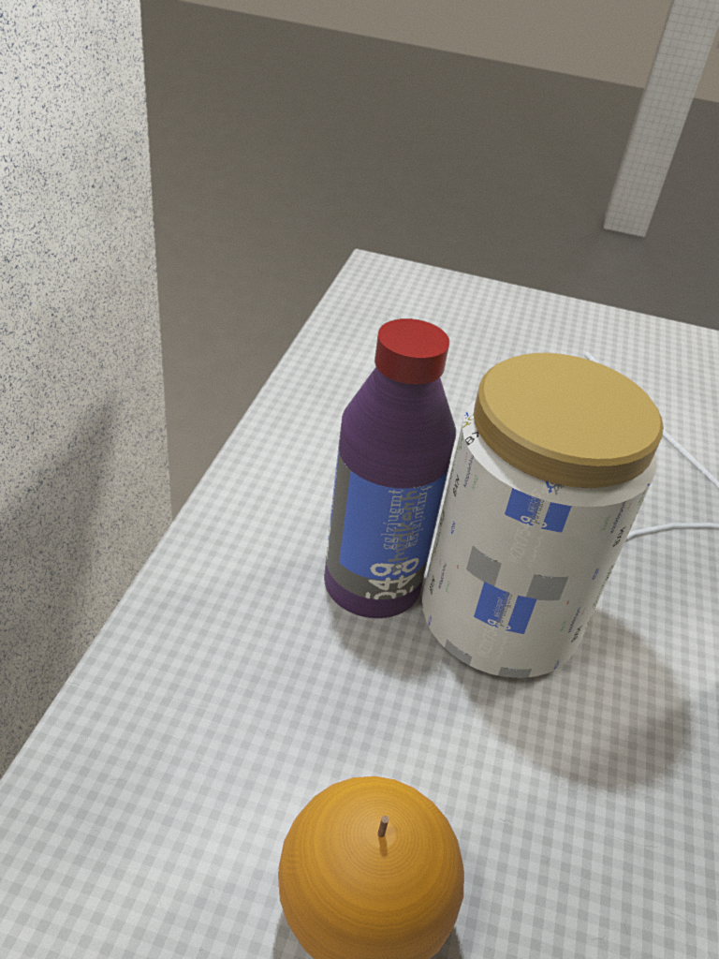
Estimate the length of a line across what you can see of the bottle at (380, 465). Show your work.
Actual size: about 5.0 cm
Endpoints: (337, 456), (445, 480)
Apparent size = sqrt((445 - 337)^2 + (480 - 456)^2) = 111 px
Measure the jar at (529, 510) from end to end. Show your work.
Actual size: about 15.2 cm
Endpoints: (462, 661), (596, 362)
Apparent size = sqrt((596 - 462)^2 + (661 - 362)^2) = 328 px
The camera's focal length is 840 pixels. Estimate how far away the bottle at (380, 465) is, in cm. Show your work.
Distance from the camera = focal length * actual size / apparent size = 840 * 5.0 / 111 = 37.8 cm
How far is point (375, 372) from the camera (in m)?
0.355
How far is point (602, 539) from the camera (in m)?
0.342
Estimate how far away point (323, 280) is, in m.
2.456
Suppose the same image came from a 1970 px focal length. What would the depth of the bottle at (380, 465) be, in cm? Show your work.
Distance from the camera = focal length * actual size / apparent size = 1970 * 5.0 / 111 = 88.7 cm
